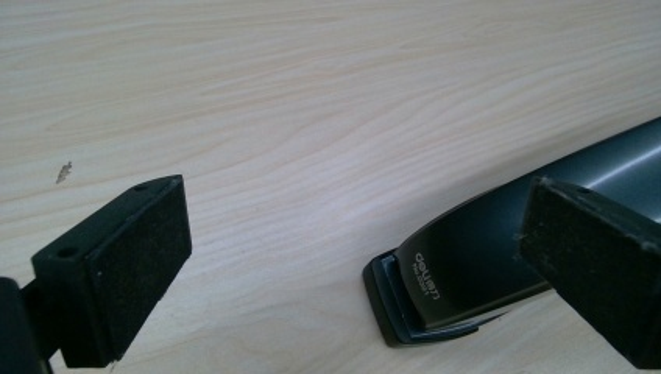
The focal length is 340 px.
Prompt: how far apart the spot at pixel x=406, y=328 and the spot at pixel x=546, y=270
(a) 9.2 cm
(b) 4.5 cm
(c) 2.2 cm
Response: a

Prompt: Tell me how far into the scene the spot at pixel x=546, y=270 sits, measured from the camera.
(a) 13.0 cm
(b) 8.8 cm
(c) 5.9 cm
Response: b

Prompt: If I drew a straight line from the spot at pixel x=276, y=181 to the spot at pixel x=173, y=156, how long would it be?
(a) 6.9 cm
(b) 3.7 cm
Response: a

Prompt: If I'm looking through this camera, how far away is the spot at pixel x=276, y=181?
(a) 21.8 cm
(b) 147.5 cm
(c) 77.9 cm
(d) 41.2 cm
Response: a

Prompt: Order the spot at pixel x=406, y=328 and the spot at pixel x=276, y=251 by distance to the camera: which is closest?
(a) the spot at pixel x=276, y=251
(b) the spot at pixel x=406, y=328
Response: b

